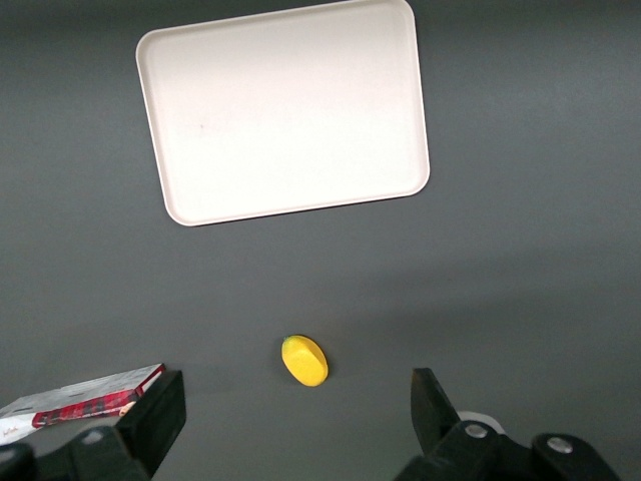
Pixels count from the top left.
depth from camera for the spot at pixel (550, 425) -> Estimated at 631 mm.
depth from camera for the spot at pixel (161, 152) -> Estimated at 571 mm.
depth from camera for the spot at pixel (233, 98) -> Estimated at 565 mm.
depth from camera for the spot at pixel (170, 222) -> Estimated at 585 mm.
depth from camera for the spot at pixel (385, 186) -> Estimated at 583 mm.
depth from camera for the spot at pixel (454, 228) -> Estimated at 585 mm.
